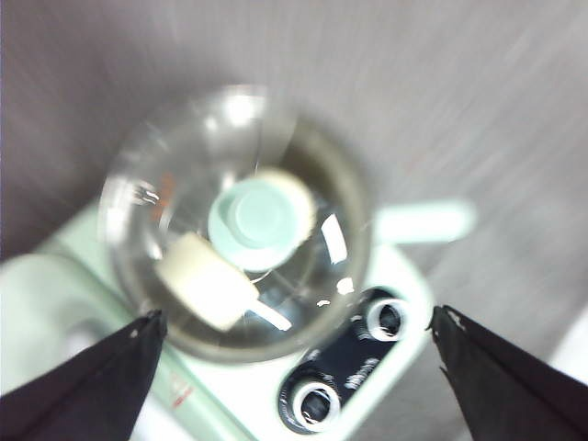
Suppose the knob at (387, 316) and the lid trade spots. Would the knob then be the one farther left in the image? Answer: Yes.
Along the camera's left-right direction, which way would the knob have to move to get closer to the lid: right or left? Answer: Left.
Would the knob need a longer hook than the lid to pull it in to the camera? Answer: Yes.
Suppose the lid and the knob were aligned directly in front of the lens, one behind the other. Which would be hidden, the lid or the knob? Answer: The knob.
